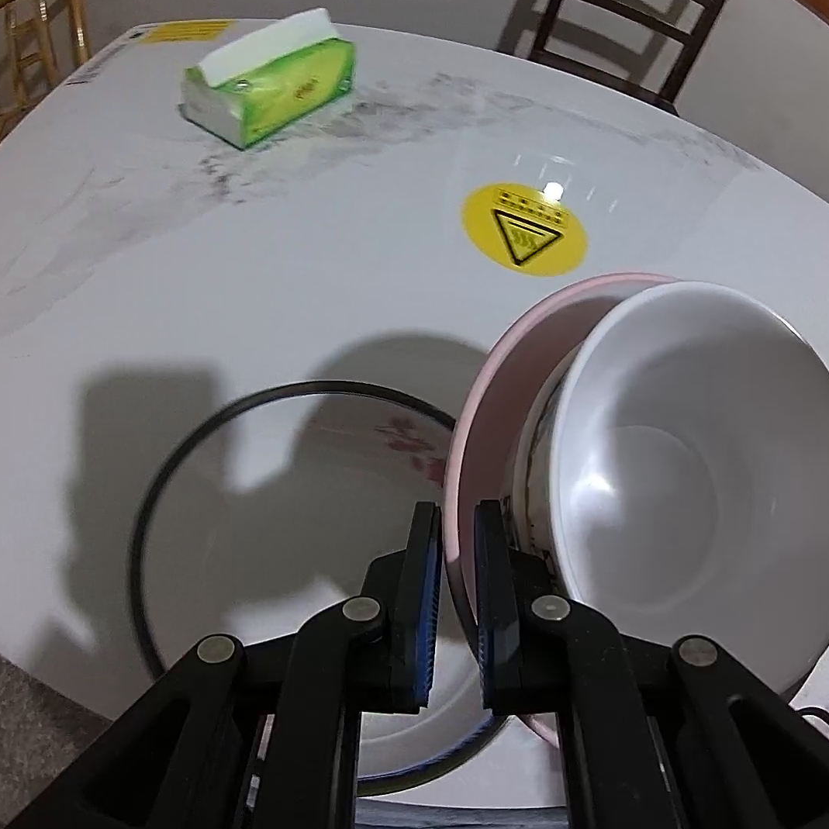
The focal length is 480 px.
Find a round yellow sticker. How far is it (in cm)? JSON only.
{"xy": [526, 229], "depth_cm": 34.6}
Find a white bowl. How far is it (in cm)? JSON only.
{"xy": [706, 477], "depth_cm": 15.9}
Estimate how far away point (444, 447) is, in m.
0.221
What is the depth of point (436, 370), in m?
0.279
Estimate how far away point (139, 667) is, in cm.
17.1
